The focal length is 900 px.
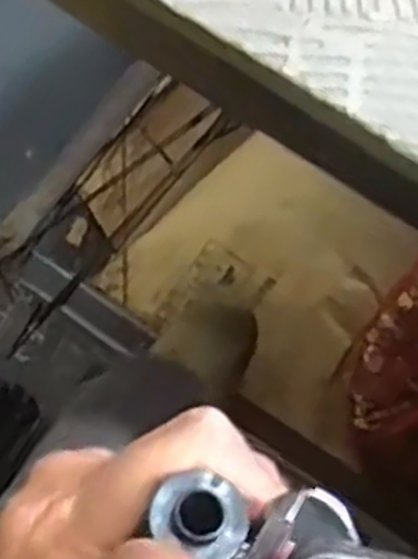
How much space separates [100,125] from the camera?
3.611 feet

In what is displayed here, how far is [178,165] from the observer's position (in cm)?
112.3

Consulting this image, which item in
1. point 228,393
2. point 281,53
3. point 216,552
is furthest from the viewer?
point 228,393

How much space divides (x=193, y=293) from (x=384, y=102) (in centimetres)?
70.4

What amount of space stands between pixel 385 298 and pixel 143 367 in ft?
0.975

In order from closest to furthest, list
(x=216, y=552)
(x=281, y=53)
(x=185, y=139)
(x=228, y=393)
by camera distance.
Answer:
(x=216, y=552), (x=281, y=53), (x=228, y=393), (x=185, y=139)

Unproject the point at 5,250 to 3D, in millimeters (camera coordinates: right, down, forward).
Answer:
(-231, -33, 1008)

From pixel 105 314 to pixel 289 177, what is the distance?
28.1 cm

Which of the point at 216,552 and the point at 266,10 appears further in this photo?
the point at 266,10

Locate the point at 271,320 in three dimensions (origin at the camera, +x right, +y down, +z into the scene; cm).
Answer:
(7.0, 4.6, 101.4)

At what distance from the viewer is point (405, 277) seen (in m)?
1.058

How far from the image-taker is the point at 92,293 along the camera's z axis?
3.251 ft

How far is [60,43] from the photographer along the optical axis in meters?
1.192

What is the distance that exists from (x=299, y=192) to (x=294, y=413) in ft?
0.851

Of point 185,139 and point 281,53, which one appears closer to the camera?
point 281,53

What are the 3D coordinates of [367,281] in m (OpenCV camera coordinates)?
(0.184, 0.003, 1.055)

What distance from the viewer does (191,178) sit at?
1122mm

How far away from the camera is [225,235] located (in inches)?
41.71

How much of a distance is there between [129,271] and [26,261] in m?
0.120

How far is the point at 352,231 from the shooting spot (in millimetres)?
1033

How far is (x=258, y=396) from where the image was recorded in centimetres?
100.2

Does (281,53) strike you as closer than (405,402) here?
Yes

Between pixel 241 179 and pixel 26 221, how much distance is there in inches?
10.46
